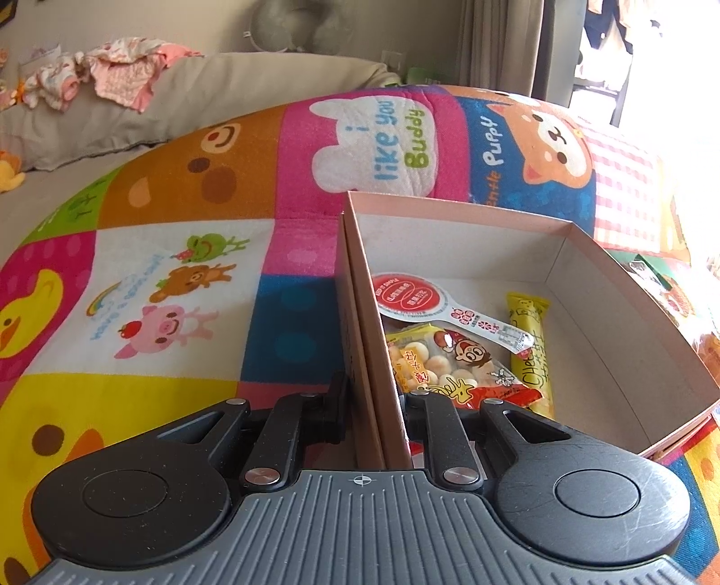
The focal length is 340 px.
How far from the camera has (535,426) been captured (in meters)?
0.08

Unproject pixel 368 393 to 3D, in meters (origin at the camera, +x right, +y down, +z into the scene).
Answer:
(0.002, 0.031, 0.104)

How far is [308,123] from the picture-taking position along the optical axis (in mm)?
307

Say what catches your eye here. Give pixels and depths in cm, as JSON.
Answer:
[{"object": "grey sofa", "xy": [225, 95], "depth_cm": 74.4}]

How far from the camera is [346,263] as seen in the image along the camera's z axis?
0.17 meters

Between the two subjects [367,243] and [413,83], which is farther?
[413,83]

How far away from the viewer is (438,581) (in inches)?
1.34

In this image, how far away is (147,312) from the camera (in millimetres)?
203

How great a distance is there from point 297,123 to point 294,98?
0.60m

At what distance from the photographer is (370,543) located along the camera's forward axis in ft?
0.14

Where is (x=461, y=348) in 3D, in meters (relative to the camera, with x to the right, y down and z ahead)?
(0.054, 0.028, 0.178)

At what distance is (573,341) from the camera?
0.688 feet

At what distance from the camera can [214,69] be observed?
712mm

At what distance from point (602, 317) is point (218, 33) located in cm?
121.0

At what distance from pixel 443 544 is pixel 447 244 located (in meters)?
0.22

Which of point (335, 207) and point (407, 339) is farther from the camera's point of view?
point (335, 207)

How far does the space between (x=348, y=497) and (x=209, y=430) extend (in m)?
0.04

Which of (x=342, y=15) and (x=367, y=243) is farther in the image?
(x=342, y=15)
